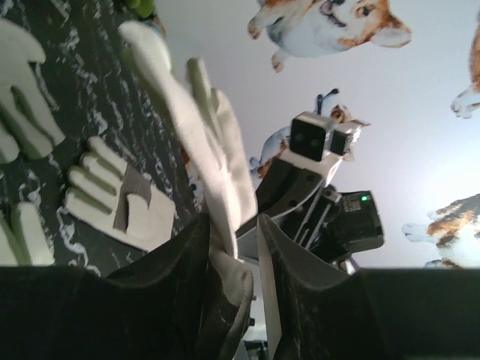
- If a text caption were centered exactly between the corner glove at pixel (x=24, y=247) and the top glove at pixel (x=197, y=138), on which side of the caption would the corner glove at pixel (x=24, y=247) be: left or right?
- Left.
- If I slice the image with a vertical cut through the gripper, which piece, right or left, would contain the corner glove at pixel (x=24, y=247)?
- Left.
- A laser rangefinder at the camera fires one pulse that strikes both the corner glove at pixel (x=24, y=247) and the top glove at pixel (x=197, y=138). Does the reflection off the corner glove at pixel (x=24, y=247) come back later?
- Yes.
